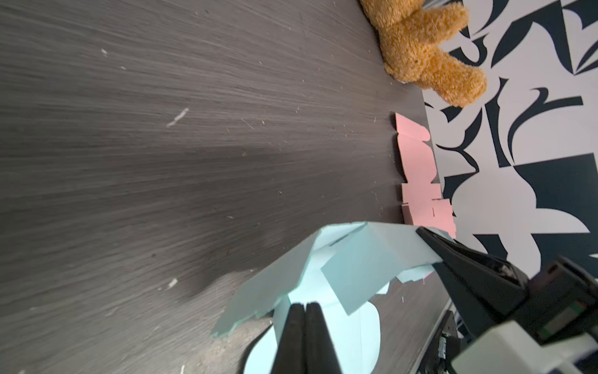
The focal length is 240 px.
In camera coordinates, point (210, 162) has a depth of 20.3 centimetres.
From the lens, point (512, 235) is about 62.0 centimetres away.
When point (251, 191) and point (169, 217) are compared by camera distance, the farther is point (251, 191).
Along the camera's viewing axis, point (542, 26) is 53.4 centimetres out.
From the lens, point (81, 242) is about 14.3 centimetres away.
From point (542, 26) to point (81, 242) it is 87.9 centimetres.
The 3D distance between point (169, 217) and point (210, 162) comes to 5.2 centimetres.
Looking through the camera, point (505, 364) is about 10.5 centimetres away.
